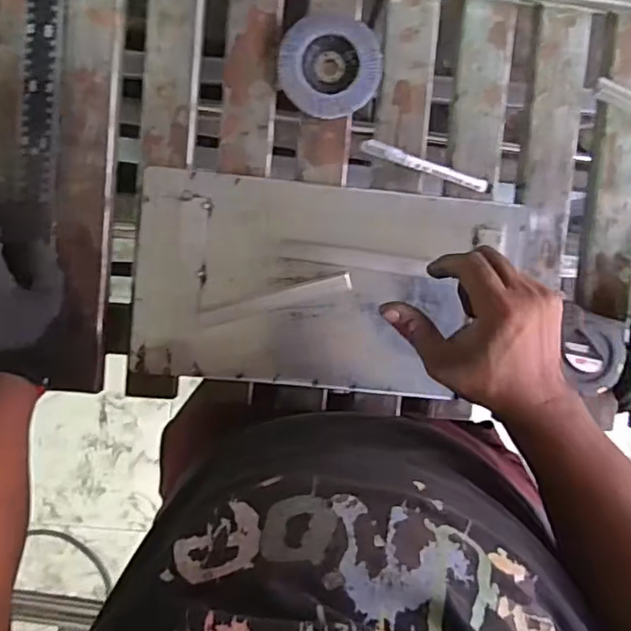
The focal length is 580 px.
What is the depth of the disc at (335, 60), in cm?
55.7
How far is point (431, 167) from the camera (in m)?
0.57
